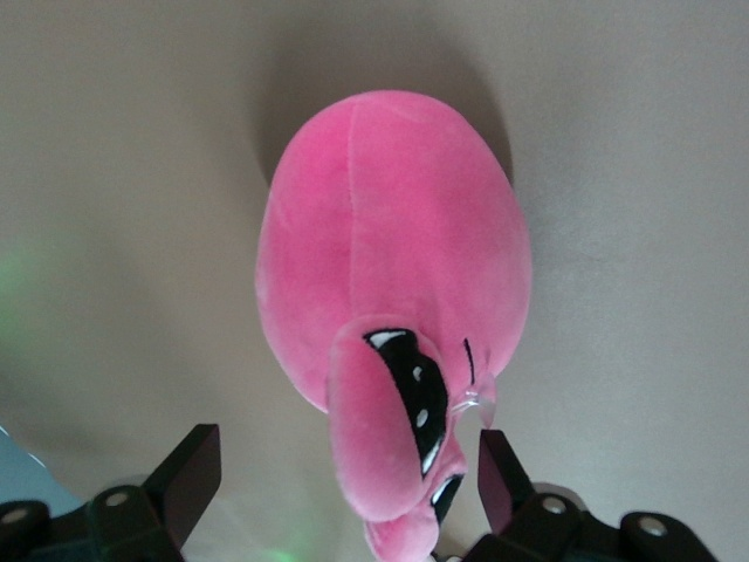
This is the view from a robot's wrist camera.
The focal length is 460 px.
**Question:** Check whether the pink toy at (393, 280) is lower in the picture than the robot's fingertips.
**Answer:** No.

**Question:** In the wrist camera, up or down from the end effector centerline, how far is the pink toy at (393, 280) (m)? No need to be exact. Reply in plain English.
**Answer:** In the wrist camera image, the vertical offset of the pink toy from the gripper's pointing line is 0.06 m up.

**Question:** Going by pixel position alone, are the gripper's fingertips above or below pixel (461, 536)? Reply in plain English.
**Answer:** In the shot, the gripper's fingertips are above pixel (461, 536).

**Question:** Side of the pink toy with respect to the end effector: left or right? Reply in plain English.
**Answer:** To reach the pink toy, the hand has to go right.

